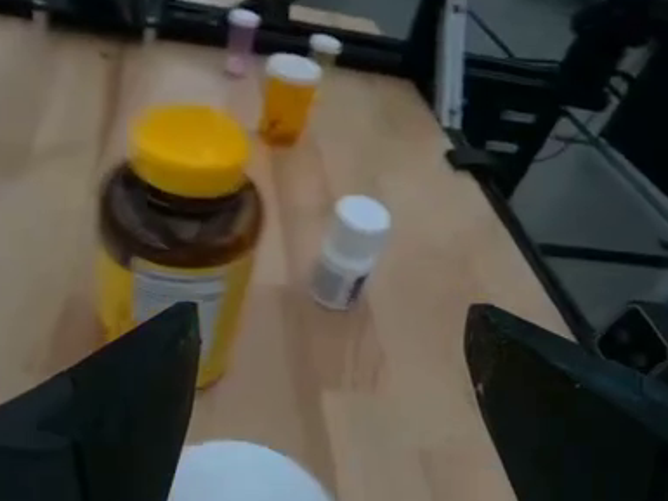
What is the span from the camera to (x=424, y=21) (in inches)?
25.62

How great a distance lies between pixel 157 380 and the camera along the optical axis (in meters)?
0.077

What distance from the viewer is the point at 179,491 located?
0.125 metres

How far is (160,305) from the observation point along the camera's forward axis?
23.7 centimetres

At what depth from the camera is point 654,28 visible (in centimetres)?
66.8

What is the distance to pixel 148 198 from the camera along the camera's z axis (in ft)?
0.727

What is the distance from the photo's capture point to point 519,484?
9.1 cm

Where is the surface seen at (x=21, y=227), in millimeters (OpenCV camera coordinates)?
(-199, -14, 341)

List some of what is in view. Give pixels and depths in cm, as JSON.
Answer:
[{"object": "white cap", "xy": [250, 493], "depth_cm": 12.9}]

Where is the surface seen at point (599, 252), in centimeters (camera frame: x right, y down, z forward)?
(89.9, 0.4, 198.0)

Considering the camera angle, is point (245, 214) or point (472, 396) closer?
point (245, 214)

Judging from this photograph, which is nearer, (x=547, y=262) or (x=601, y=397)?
(x=601, y=397)

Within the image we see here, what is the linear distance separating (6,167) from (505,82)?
568 mm

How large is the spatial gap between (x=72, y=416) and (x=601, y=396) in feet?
0.206

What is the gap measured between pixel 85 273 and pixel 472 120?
21.38 inches

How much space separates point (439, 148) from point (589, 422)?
53.0 centimetres

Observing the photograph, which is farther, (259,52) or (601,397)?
(259,52)

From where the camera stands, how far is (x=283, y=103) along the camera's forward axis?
1.550 ft
